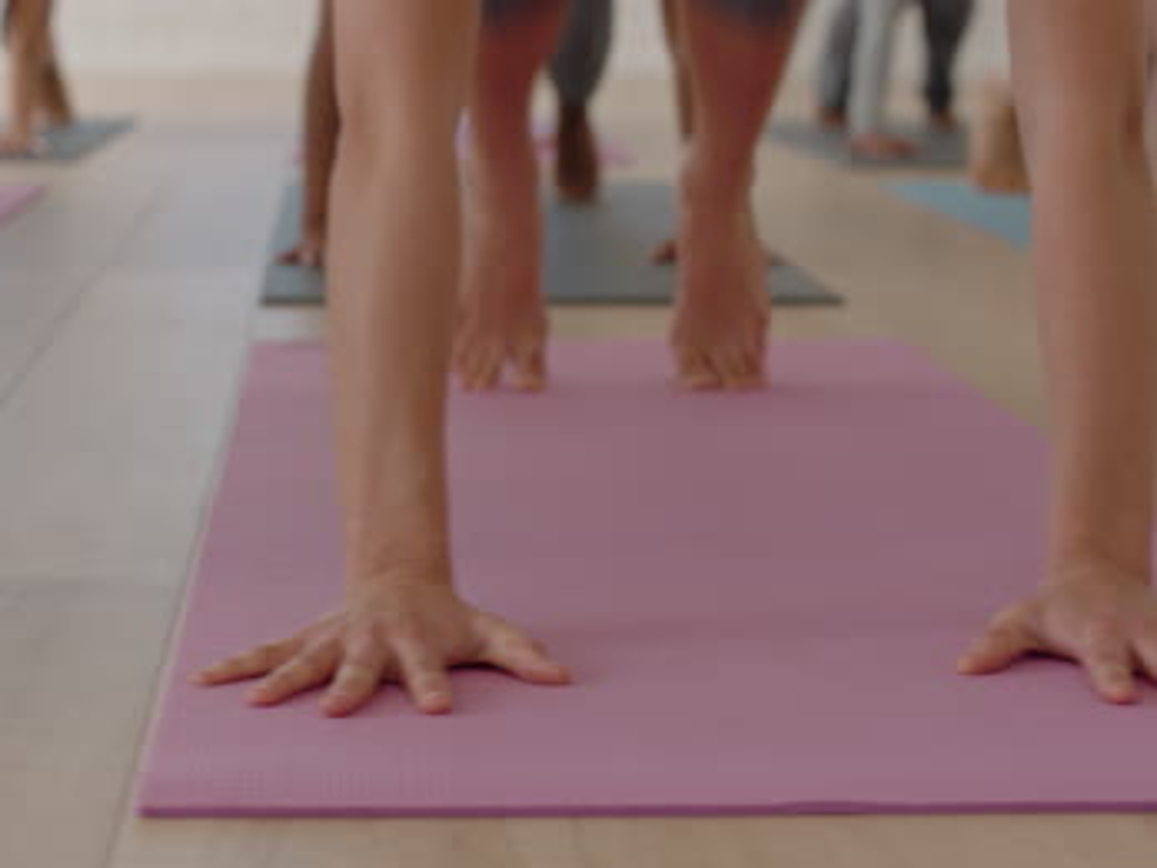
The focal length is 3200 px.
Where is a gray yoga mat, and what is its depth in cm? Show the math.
Pixel: (570, 257)
Opposite edges: (270, 257), (836, 297)
Apparent size = √((836 − 270)² + (297 − 257)²) = 567 px
True size ≈ 61.0 cm
Distance from the camera = focal length × true size / apparent size = 3200 × 61.0 / 567 = 344.3 cm
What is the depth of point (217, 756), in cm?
188.8
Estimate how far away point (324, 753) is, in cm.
189.1
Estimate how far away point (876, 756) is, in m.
1.89
